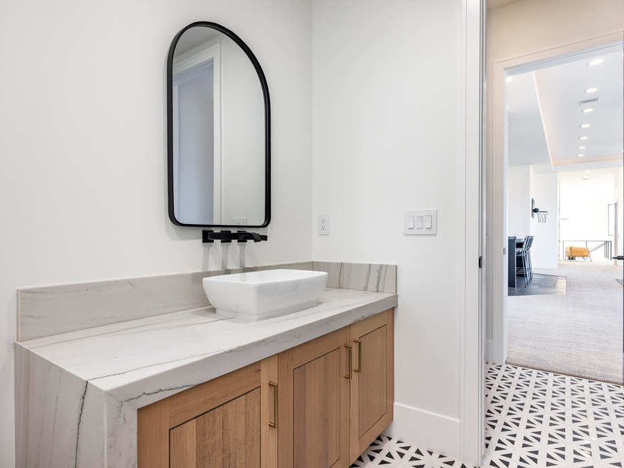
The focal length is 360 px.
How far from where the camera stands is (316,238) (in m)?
2.02

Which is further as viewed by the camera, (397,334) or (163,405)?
(397,334)

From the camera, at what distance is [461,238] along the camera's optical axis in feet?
5.06

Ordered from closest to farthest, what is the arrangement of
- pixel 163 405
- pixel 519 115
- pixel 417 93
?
pixel 163 405 < pixel 417 93 < pixel 519 115

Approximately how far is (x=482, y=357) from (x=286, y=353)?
0.93 metres

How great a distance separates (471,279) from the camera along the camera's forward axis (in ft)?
4.98

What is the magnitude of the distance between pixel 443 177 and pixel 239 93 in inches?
38.9

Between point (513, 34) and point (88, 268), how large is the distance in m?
3.11

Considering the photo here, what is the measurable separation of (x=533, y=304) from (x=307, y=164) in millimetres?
4174

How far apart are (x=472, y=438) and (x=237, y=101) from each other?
69.9 inches

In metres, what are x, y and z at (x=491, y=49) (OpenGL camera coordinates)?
(1.39, 1.42, -2.77)

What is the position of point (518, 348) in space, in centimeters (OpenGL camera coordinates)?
(174, -96, -301)

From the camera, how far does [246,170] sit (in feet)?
5.48

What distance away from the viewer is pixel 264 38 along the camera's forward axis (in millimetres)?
1773

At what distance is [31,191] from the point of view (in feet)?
3.36

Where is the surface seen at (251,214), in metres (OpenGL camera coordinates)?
(-0.28, 0.09, -1.69)

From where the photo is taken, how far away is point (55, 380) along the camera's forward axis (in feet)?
2.73

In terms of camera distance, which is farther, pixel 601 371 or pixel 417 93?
pixel 601 371

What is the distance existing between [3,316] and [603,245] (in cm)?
1658

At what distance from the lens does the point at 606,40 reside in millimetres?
2302

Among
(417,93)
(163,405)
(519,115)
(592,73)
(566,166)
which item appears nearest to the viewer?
(163,405)

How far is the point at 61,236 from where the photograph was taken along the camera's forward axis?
3.54 ft

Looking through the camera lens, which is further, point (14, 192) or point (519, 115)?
point (519, 115)
